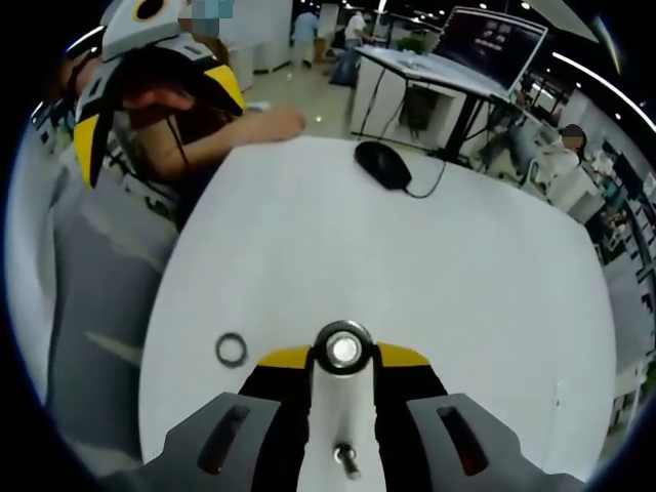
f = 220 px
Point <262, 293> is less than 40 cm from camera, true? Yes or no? yes
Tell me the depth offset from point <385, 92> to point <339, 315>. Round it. -125 cm
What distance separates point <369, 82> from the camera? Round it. 145 cm
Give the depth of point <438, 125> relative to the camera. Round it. 168 cm
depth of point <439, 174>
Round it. 36 cm
